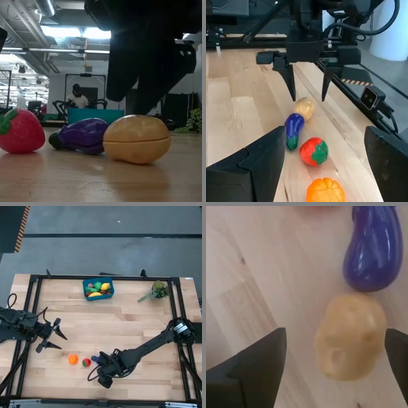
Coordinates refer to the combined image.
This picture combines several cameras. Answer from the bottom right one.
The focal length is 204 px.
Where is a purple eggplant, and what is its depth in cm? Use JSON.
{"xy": [375, 248], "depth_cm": 11.2}
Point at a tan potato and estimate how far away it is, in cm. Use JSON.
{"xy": [350, 344], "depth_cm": 11.5}
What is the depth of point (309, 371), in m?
0.158
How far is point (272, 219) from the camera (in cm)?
15.4
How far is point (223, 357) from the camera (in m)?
0.171
